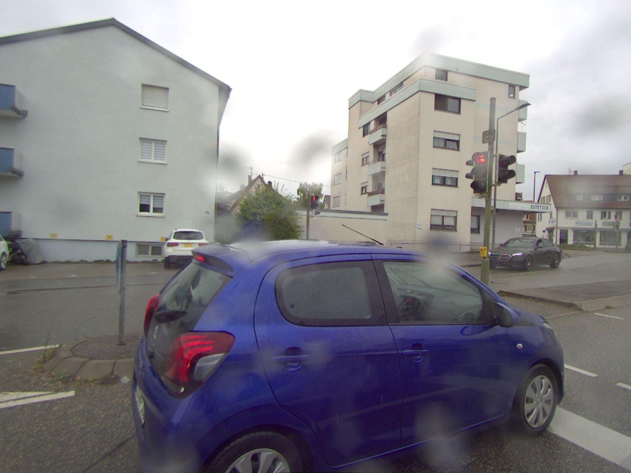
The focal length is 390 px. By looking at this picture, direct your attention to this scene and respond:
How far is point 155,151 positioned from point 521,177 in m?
30.6

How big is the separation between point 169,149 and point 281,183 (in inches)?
242

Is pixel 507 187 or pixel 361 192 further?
pixel 361 192

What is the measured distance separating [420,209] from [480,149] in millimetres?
22017

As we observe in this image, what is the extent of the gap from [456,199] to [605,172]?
58093 millimetres

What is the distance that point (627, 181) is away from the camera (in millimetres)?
67537

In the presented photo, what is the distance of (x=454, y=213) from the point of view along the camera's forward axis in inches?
1194

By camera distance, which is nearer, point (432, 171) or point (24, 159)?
point (24, 159)

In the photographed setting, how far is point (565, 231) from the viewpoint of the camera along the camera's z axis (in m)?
67.1

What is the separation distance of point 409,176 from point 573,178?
187 feet

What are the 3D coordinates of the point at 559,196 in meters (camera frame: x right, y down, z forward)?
(43.18, -6.81, 68.08)

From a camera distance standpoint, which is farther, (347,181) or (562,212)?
(562,212)

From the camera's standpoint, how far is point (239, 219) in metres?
17.4

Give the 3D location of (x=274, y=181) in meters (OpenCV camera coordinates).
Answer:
(-2.01, -2.60, 19.27)

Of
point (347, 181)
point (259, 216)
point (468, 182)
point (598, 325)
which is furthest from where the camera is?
point (347, 181)

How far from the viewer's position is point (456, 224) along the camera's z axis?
30431 mm

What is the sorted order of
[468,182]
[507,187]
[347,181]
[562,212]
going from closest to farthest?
[468,182]
[507,187]
[347,181]
[562,212]

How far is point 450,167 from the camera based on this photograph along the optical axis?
3019 centimetres

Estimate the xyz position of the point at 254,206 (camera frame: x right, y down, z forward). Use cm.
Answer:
(-281, -132, 1792)

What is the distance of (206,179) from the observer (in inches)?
816

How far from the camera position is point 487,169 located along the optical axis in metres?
7.91

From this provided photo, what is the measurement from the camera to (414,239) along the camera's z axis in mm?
29199

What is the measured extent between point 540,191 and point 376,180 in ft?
173
